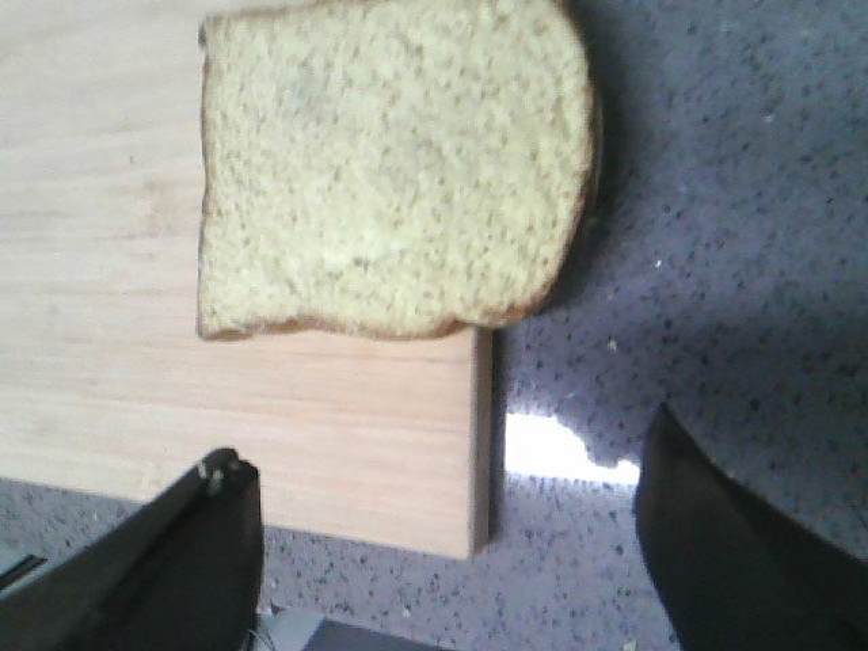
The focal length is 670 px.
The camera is 8.8in above the countertop.
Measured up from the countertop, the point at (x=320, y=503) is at 0.7in.
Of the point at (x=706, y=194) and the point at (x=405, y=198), the point at (x=706, y=194) is lower.
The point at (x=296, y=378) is 0.6in above the countertop.
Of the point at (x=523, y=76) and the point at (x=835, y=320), the point at (x=523, y=76) is higher.
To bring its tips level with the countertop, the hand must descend 4.6in.
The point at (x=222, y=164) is 1.3in above the countertop.
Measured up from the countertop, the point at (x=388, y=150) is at 1.3in.
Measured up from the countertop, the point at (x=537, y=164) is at 1.4in.
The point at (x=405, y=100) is 1.4in above the countertop.
